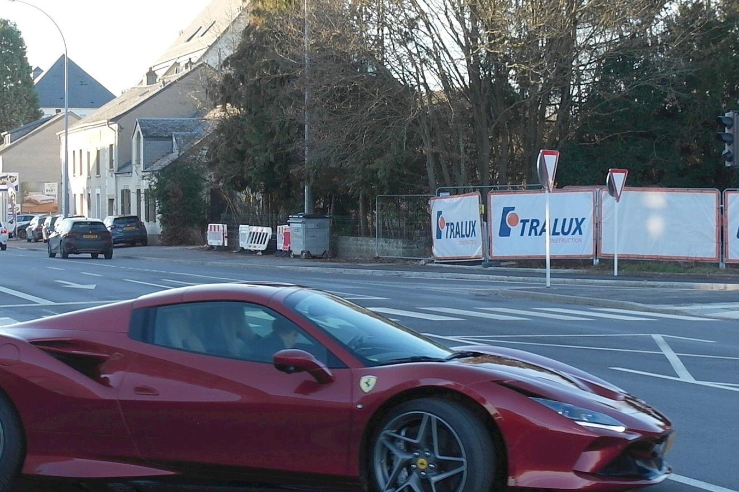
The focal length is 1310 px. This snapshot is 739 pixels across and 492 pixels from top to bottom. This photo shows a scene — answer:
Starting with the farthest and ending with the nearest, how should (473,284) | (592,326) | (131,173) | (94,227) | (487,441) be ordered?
(131,173) > (94,227) > (473,284) > (592,326) > (487,441)

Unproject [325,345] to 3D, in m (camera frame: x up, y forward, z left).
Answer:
(-0.53, 7.04, 0.24)

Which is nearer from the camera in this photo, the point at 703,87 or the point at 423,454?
the point at 423,454

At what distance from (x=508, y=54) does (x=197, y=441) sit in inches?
1187

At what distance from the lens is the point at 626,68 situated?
38091 millimetres

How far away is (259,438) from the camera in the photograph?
22.7 feet

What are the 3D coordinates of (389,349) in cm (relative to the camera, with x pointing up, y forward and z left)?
(-56, 725, -10)

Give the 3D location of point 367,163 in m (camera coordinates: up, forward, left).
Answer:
(2.53, 40.21, 0.05)

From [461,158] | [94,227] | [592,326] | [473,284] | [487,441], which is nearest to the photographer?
[487,441]

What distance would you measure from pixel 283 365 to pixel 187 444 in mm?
683

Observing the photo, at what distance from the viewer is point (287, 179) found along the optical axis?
48.8m

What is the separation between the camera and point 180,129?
70738mm

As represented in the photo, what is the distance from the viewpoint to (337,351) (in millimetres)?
7028

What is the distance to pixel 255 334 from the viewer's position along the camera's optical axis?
714cm

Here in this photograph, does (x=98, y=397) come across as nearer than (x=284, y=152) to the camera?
Yes

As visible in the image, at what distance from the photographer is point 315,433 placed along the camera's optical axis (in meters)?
6.86

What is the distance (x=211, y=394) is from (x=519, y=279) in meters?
24.0

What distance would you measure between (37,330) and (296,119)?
3366 cm

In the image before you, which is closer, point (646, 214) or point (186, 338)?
point (186, 338)

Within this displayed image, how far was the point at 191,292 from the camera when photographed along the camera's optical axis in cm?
738

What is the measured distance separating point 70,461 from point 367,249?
3531 centimetres

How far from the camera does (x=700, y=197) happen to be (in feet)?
108

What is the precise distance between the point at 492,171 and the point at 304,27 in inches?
287
